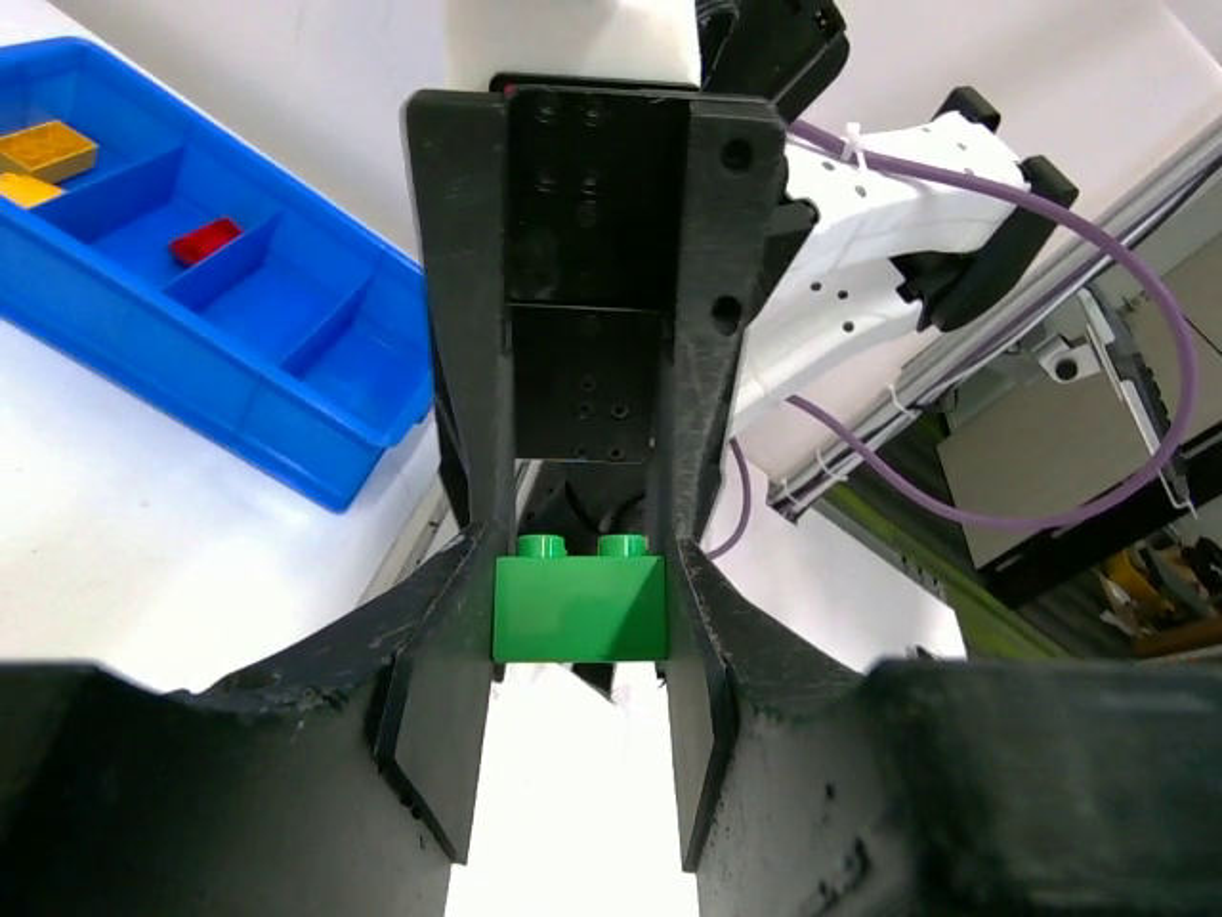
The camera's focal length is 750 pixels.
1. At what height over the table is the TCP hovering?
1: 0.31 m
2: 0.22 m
1
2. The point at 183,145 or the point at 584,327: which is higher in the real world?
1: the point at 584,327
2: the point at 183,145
1
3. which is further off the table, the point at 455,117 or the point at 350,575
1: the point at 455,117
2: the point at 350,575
1
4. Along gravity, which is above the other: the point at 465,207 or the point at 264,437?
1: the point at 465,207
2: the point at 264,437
1
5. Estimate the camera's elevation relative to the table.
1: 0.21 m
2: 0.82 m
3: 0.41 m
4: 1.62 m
3
